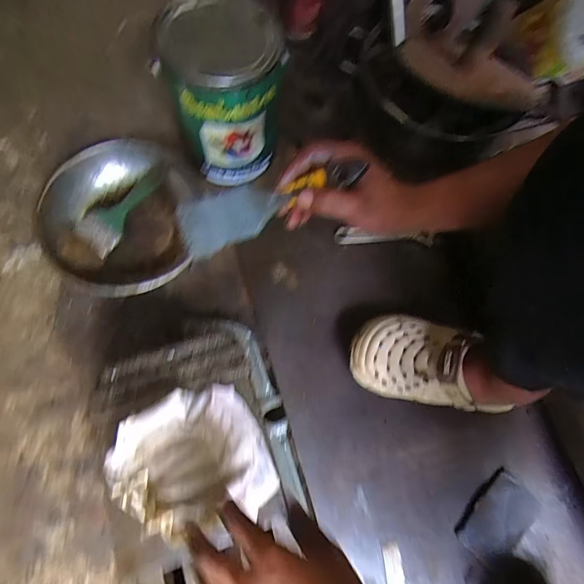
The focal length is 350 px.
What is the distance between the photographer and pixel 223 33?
529 millimetres

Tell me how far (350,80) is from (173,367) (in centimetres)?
56.4

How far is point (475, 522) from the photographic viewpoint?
1.565 feet

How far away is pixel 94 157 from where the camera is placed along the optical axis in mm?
581

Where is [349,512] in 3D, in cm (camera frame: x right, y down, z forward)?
(7.9, 30.2, 47.2)

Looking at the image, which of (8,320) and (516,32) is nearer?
(8,320)

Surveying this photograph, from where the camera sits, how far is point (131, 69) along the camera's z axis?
3.153 feet

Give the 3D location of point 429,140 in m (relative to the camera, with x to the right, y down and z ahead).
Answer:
(0.224, -0.247, 0.561)

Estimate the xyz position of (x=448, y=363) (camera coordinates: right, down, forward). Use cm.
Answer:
(20.0, 9.1, 44.1)

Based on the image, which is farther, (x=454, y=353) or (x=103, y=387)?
(x=454, y=353)

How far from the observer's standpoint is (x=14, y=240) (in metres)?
0.572

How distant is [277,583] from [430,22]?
801mm

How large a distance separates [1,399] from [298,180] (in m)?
0.528

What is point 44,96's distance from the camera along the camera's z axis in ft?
2.514

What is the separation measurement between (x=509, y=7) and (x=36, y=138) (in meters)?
0.867

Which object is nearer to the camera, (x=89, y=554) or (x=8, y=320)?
(x=89, y=554)

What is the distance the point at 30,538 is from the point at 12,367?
0.230 m

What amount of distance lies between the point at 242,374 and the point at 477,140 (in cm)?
52.5

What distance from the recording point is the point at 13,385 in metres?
0.501

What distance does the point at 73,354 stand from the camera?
50.7 cm

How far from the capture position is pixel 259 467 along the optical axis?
1.206 ft

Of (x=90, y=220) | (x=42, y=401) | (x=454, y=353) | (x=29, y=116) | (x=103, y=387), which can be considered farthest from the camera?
(x=29, y=116)

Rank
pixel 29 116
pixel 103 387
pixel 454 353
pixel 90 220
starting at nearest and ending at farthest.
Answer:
1. pixel 103 387
2. pixel 454 353
3. pixel 90 220
4. pixel 29 116
